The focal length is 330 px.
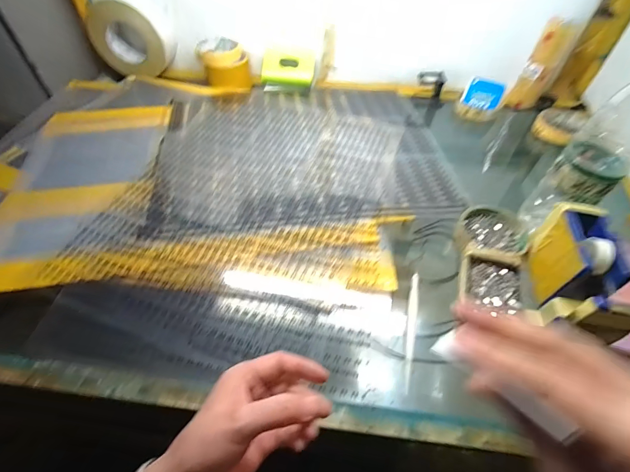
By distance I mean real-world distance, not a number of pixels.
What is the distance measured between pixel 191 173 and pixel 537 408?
1.555 ft

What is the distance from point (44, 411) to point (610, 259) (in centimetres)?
131.1

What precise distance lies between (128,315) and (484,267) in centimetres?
40.4

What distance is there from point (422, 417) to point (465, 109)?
551 millimetres

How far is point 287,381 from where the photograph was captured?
0.274m

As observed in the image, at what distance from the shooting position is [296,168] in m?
0.506

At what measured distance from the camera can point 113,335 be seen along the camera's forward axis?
34.0 centimetres

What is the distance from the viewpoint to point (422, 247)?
645mm

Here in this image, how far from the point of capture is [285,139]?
1.814 feet

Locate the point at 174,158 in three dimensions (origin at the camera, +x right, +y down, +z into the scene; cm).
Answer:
(-22.1, -12.2, 51.8)

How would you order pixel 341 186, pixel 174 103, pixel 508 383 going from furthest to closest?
pixel 174 103, pixel 341 186, pixel 508 383

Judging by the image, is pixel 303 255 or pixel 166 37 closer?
pixel 303 255

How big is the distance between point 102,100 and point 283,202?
1.645ft

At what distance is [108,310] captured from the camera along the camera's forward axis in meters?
0.357

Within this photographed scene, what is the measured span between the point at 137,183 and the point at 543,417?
508 millimetres

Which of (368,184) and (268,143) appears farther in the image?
(268,143)

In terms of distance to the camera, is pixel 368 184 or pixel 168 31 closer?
pixel 368 184

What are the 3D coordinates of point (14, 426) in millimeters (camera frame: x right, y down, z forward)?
(-806, 511, 887)

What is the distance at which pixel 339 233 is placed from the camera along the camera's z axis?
1.374ft

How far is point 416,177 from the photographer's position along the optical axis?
50.3cm

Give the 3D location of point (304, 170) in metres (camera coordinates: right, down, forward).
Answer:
(-0.016, -0.100, 0.503)

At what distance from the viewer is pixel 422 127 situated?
1.961 feet

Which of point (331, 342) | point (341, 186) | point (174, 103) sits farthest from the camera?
point (174, 103)
